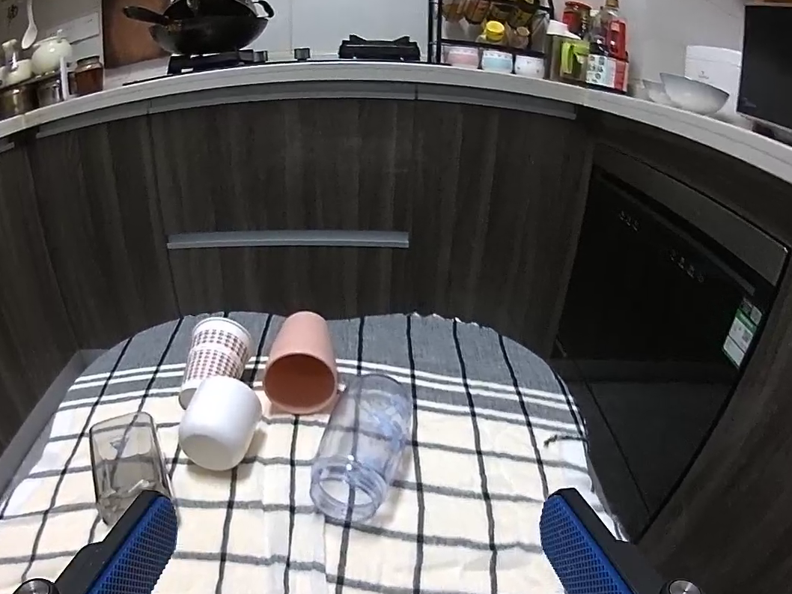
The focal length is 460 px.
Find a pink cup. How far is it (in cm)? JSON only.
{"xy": [303, 374], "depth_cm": 47.0}
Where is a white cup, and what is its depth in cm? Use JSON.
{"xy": [221, 423], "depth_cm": 37.6}
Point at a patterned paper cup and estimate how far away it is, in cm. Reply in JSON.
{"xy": [213, 359], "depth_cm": 44.9}
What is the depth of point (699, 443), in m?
0.530
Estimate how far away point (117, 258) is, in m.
1.072
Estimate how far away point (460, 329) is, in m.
0.598
